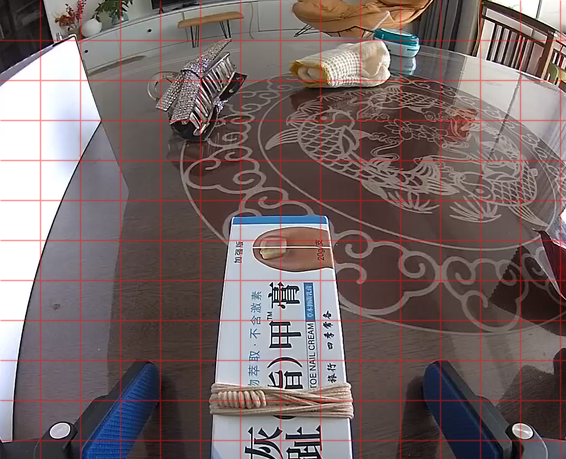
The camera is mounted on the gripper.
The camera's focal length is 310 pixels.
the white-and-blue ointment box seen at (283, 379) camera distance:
3.4 inches.
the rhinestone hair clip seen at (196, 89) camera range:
8.2 inches.
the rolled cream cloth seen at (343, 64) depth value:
10.4 inches.
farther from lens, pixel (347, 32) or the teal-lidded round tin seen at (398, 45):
Pixel (347, 32).
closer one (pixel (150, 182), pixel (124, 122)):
Pixel (150, 182).
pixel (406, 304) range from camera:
5.0 inches.
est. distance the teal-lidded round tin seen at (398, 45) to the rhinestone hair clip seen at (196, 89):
13.7 inches.
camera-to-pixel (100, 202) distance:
7.2 inches.
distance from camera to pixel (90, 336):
4.7 inches.
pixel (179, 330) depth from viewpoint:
4.8 inches.
